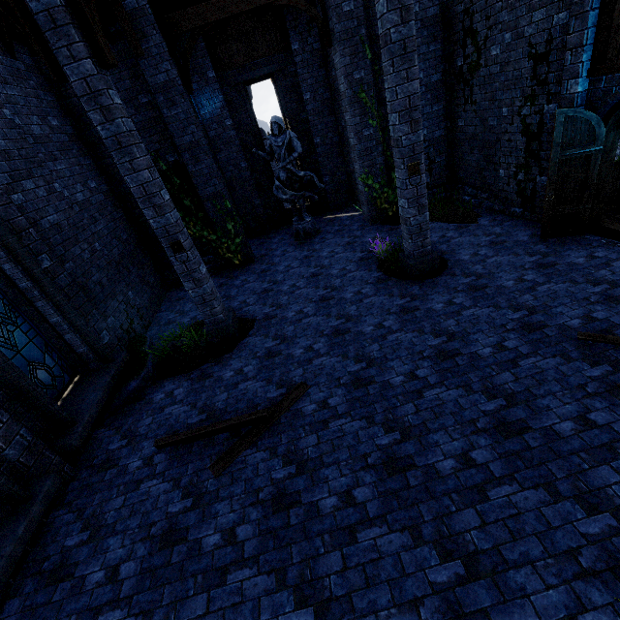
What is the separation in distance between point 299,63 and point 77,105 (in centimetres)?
723

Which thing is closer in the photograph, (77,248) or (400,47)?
(400,47)

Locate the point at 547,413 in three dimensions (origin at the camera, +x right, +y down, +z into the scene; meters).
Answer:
(3.02, 1.31, 3.94)

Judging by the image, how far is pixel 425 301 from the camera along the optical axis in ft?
21.5

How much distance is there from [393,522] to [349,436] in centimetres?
121

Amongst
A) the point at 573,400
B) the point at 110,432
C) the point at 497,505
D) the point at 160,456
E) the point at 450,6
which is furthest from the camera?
the point at 450,6

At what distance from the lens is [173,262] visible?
6.34 meters

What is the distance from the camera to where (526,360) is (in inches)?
184

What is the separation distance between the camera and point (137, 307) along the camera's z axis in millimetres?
8898

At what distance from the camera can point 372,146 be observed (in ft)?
32.7

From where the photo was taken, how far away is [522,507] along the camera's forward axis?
10.5 feet

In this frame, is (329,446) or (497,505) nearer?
(497,505)

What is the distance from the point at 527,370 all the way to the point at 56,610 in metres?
6.72

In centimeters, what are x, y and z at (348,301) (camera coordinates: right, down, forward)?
(91, -20, 738)

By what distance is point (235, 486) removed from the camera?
427cm

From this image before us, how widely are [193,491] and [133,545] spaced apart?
0.87 m

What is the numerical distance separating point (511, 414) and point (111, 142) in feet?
24.1

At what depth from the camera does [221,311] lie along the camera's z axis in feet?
23.3

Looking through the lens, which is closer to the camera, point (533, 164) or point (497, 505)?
point (497, 505)

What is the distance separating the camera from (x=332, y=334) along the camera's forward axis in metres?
6.49

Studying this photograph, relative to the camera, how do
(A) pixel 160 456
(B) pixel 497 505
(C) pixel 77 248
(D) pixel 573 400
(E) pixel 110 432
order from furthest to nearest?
(C) pixel 77 248, (E) pixel 110 432, (A) pixel 160 456, (D) pixel 573 400, (B) pixel 497 505

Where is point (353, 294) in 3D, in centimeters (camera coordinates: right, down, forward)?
(106, -39, 761)

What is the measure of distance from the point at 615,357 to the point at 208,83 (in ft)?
43.9
